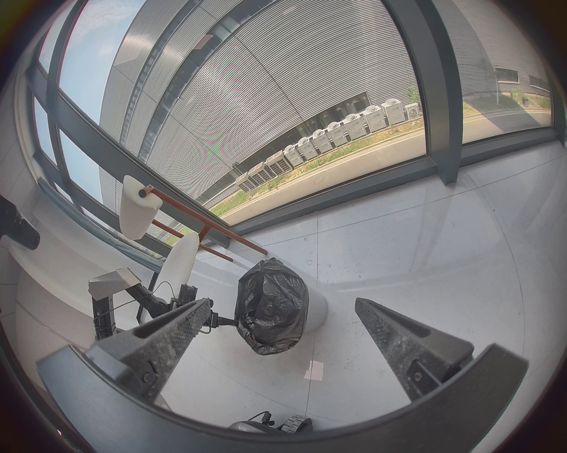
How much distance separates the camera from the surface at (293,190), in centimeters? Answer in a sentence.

It's roughly 86.4cm from the lens.

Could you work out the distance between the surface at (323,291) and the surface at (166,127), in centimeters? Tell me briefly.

Close to 107.3cm.

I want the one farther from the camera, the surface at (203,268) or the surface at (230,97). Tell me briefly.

The surface at (203,268), I'd say.

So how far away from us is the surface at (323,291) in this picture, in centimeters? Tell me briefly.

Around 59.3cm.

